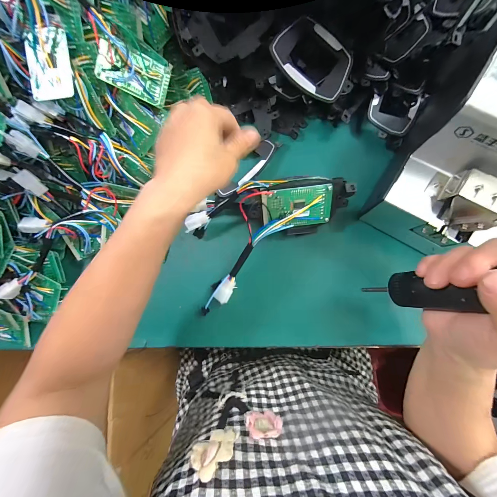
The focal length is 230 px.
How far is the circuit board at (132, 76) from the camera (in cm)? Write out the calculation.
Edge pixels: (97, 55), (168, 87)
Real size ~ 9.3 cm
Apparent size = sqrt((168 - 97)**2 + (87 - 55)**2) = 78 px
Depth = focal length * real size / apparent size = 230 * 9.3 / 78 = 27.4 cm
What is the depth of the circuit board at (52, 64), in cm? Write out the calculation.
Edge pixels: (42, 27), (54, 100)
Real size ~ 8.3 cm
Apparent size = sqrt((54 - 42)**2 + (100 - 27)**2) = 74 px
Depth = focal length * real size / apparent size = 230 * 8.3 / 74 = 25.8 cm
